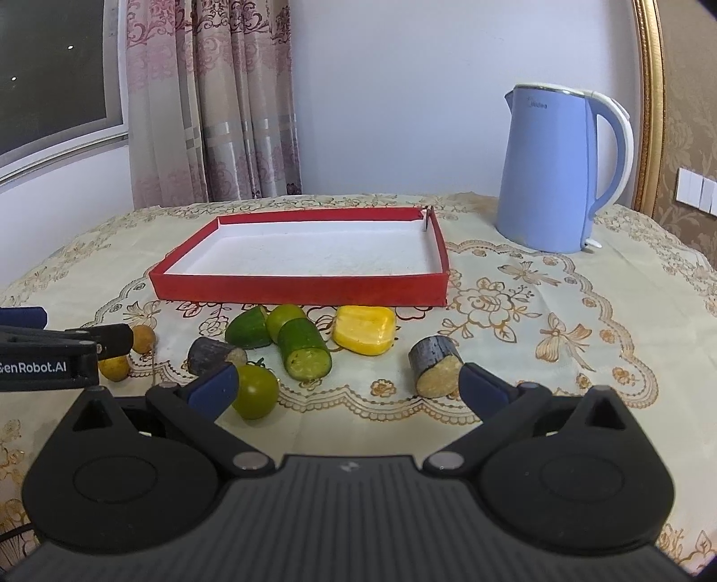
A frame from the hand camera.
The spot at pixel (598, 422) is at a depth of 6.5cm.
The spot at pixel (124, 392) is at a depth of 21.8cm.
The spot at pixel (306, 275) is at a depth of 37.0cm.
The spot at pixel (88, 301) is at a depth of 34.9cm.
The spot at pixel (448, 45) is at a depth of 87.2cm.
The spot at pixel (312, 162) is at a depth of 134.6cm.
